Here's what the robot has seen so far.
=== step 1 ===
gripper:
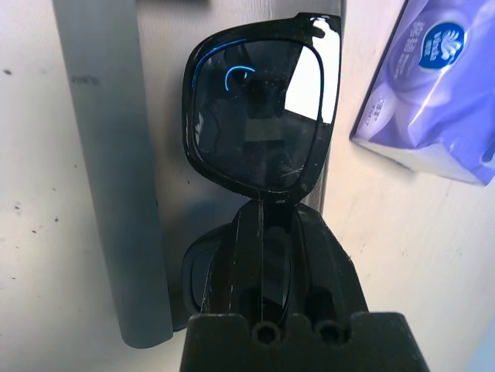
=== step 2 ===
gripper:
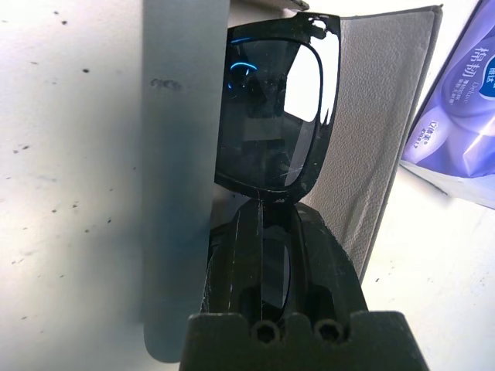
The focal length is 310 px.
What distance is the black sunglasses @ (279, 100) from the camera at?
4.1 inches.
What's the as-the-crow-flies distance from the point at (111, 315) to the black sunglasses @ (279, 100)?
4.6 inches.
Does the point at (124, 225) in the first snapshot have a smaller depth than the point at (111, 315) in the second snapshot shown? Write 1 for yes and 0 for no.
1
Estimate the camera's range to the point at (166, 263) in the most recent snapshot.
4.5 inches.
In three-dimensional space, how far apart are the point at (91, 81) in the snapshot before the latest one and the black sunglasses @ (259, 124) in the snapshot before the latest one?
2.2 inches.
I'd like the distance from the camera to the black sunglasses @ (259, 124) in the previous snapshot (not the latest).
4.2 inches.
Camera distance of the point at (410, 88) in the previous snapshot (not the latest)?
6.9 inches.
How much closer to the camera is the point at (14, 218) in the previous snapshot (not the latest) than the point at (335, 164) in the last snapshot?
1.0 inches.
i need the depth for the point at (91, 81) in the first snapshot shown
3.7 inches.
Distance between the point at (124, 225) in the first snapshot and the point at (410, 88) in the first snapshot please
6.6 inches.
